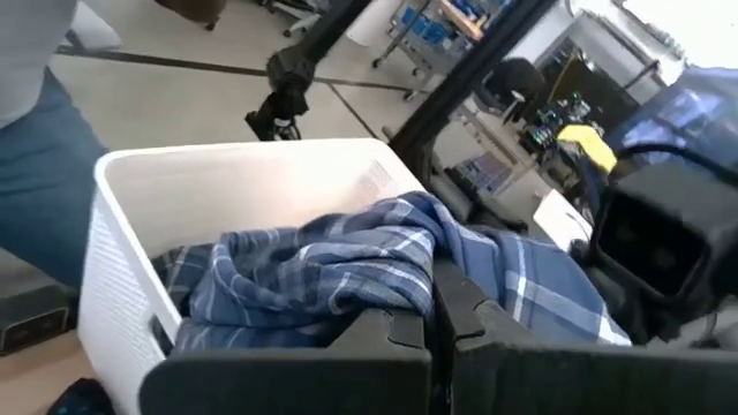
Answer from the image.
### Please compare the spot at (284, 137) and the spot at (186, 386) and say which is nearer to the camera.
spot at (186, 386)

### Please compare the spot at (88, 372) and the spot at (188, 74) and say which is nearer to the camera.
spot at (88, 372)

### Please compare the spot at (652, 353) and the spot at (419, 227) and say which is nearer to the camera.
spot at (652, 353)

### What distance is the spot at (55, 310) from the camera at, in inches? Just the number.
12.1

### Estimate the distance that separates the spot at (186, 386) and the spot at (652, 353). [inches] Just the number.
1.8

